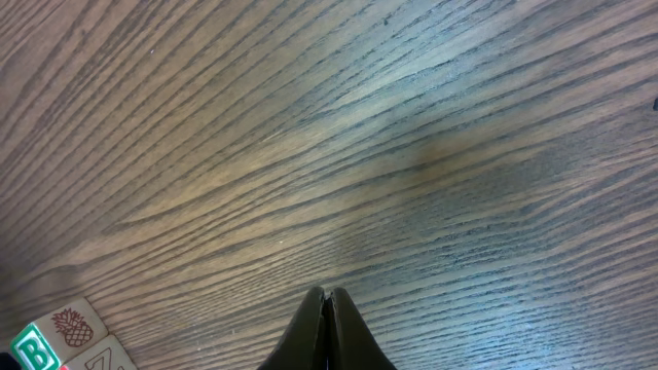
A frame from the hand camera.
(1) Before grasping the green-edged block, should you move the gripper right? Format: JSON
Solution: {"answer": false}
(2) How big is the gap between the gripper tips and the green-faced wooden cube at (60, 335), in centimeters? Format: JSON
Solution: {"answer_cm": 18.5}
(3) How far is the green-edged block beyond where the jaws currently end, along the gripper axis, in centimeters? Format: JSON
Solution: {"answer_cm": 5.7}
